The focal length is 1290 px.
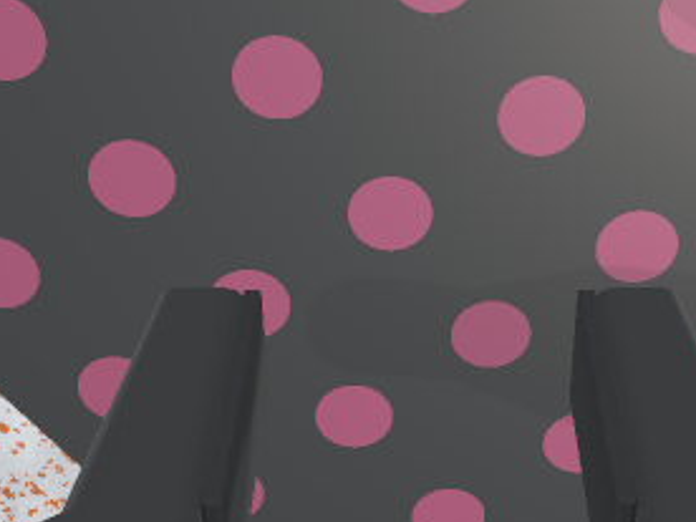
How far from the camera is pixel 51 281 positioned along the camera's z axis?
38.4 cm

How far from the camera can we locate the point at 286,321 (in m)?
0.390

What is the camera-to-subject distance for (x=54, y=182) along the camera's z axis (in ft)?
1.206

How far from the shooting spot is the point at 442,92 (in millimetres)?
351
